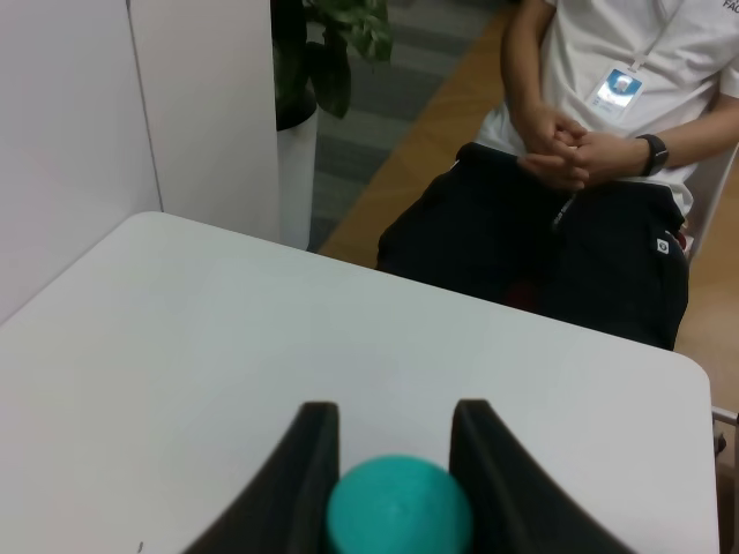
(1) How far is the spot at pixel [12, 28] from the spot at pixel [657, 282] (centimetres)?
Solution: Just about 84.3 cm.
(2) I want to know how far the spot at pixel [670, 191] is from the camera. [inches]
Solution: Approximately 44.1 in.
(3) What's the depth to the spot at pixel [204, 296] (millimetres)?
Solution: It's roughly 597 mm from the lens.
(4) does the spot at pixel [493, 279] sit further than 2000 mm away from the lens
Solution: nope
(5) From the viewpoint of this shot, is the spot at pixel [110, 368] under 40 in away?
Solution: yep
